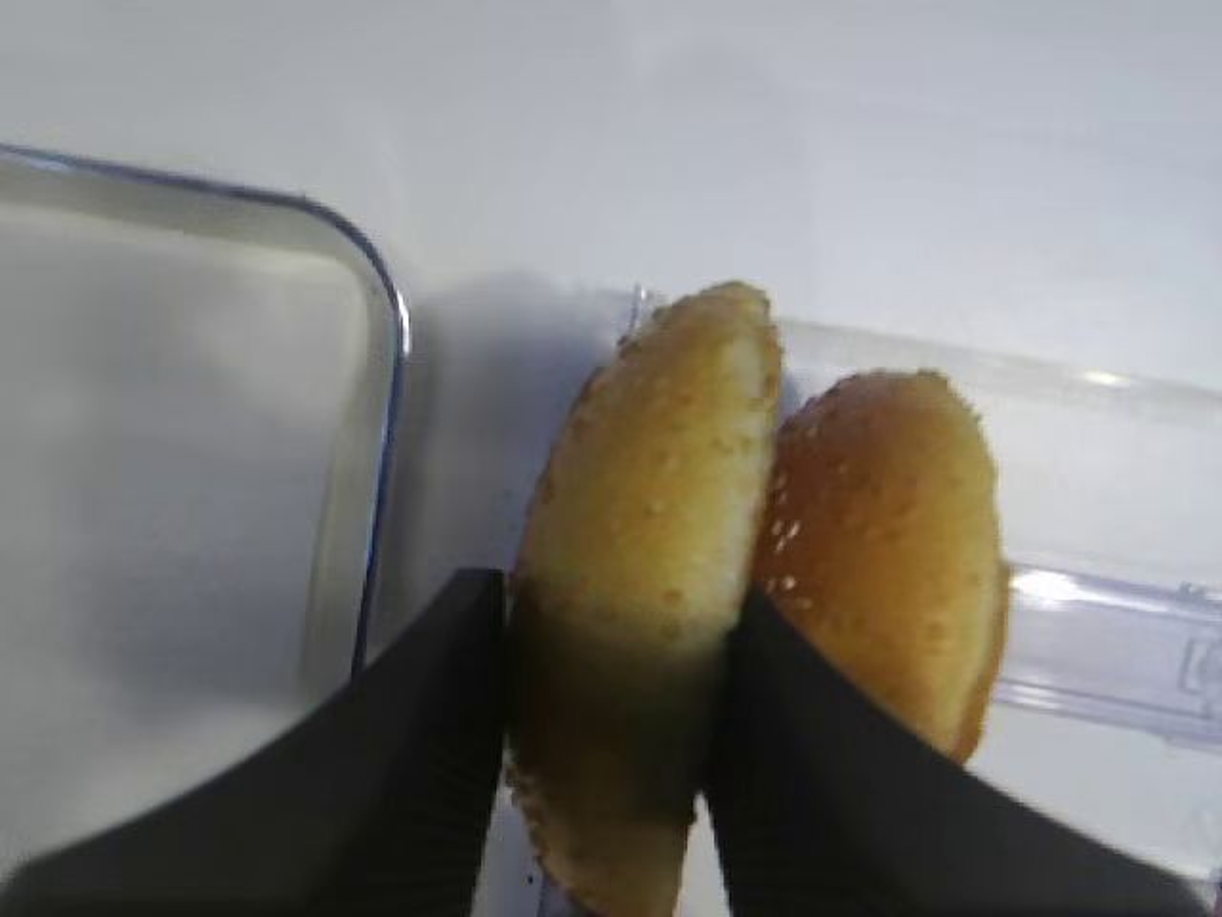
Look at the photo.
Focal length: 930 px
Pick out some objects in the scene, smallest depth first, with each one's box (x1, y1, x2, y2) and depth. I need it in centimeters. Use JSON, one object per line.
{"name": "clear plastic container", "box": [779, 321, 1222, 743], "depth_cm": 23.2}
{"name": "white tray", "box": [0, 147, 407, 869], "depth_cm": 23.6}

